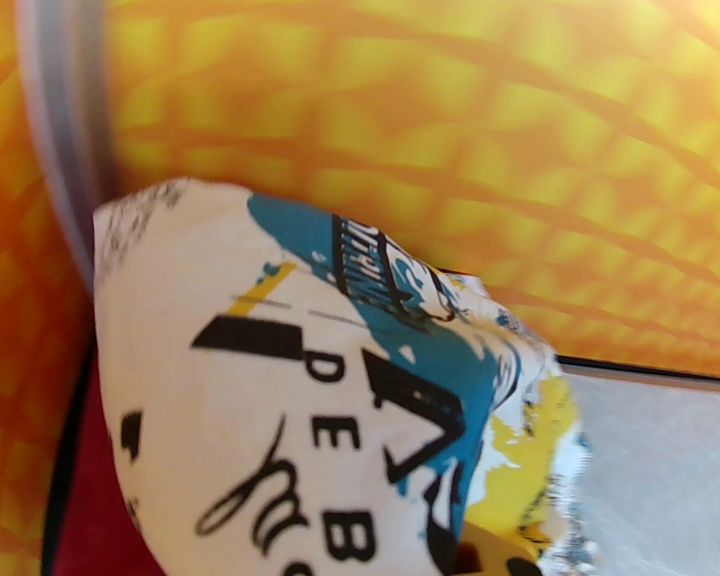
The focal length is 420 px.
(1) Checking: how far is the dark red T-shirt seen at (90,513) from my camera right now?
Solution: In this image, the depth of the dark red T-shirt seen at (90,513) is roughly 17.8 cm.
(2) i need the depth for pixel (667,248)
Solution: Along the camera's viewing axis, pixel (667,248) is 23.0 cm out.
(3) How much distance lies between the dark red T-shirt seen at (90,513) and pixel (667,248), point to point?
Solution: The straight-line distance between the dark red T-shirt seen at (90,513) and pixel (667,248) is 42.3 cm.
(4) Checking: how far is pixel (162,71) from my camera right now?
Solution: The range from the camera to pixel (162,71) is 16.5 cm.
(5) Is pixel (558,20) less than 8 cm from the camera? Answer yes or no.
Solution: No
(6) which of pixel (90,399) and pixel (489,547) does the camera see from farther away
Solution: Of pixel (90,399) and pixel (489,547), the more distant from the viewpoint is pixel (90,399).
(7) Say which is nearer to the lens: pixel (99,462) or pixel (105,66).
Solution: Comparing pixel (99,462) with pixel (105,66), the nearer to the camera is pixel (105,66).
